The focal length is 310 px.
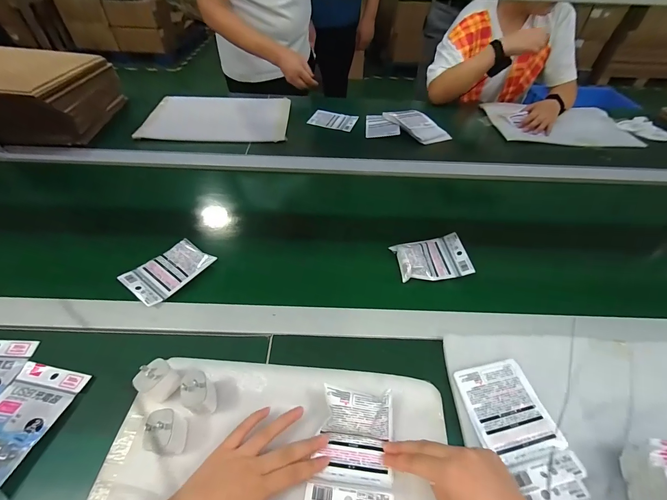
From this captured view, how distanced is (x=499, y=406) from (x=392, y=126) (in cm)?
76.5

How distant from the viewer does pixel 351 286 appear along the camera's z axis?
0.866 metres

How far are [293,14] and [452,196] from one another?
85.5cm

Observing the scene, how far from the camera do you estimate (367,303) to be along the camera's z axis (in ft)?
2.794

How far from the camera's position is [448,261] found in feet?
1.904

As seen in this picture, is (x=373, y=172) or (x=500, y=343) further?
(x=373, y=172)

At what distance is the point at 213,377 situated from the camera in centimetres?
42.3

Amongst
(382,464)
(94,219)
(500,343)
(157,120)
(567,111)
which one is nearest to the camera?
(382,464)

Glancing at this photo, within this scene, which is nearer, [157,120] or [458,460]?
[458,460]

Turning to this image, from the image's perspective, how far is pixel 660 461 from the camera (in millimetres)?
324

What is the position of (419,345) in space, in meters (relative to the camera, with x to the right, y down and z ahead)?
(0.131, 0.145, 0.472)

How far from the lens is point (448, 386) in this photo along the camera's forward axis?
429mm

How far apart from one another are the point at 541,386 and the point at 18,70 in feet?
4.224

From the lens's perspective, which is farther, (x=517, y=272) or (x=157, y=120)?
(x=517, y=272)

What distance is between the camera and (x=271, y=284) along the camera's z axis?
0.821 meters

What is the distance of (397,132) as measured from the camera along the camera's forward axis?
89.9 centimetres

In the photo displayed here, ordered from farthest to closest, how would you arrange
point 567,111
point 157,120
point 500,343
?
point 567,111
point 157,120
point 500,343

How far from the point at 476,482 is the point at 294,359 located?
0.266 m

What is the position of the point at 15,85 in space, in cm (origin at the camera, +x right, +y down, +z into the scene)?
(-78.4, -40.6, 76.3)

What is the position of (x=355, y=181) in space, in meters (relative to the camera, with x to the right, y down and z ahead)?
(0.100, -0.311, 1.396)

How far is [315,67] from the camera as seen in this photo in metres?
1.696

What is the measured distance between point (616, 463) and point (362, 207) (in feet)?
3.868

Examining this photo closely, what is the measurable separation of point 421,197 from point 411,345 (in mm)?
964
